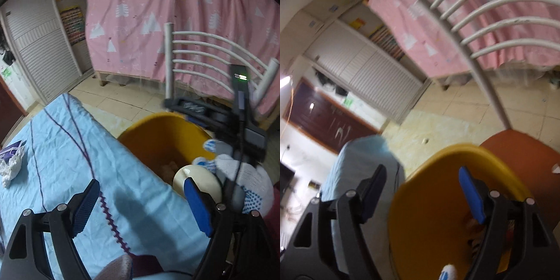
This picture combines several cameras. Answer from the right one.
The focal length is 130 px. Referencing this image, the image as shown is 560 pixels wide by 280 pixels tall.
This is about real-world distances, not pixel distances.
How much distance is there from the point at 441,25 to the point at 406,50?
133.6 cm

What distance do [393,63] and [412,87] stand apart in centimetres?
49.2

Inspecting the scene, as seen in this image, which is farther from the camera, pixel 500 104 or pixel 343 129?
pixel 343 129

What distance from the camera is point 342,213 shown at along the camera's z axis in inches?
2.22

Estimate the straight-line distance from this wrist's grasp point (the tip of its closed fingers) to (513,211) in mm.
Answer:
91

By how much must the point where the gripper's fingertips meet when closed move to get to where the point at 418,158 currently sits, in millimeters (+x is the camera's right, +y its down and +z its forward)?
(-20, 153, 1201)

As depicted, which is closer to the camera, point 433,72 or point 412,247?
point 412,247

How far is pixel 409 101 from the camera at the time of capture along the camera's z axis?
2.046m

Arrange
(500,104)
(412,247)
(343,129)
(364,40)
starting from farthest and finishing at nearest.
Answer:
1. (343,129)
2. (364,40)
3. (500,104)
4. (412,247)

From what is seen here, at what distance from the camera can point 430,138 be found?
1.353 metres

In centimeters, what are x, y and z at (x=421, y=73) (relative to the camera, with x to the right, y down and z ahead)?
(2.7, -111.0, 202.8)

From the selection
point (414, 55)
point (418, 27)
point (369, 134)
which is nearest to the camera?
point (418, 27)

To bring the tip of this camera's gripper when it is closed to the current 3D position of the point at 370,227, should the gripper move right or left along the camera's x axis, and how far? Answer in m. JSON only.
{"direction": "left", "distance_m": 0.079}

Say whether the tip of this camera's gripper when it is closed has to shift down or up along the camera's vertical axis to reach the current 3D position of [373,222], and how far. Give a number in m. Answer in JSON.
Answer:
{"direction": "down", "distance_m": 0.100}

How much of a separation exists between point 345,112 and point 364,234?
8.236 feet

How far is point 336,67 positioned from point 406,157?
5.186 feet

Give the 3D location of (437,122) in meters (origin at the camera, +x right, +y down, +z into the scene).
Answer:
(0.186, -0.186, 1.396)

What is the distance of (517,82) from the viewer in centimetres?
69.8

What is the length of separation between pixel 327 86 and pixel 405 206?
2044 millimetres

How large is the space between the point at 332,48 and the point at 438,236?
223.6 cm

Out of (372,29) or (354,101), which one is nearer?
(372,29)

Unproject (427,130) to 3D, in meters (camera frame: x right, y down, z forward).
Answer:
(0.079, -0.101, 1.456)

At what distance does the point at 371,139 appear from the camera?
36.6 centimetres

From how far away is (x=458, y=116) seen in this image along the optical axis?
120.0cm

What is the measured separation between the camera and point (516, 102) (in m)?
0.768

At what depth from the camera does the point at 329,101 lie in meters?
1.964

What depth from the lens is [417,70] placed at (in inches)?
77.96
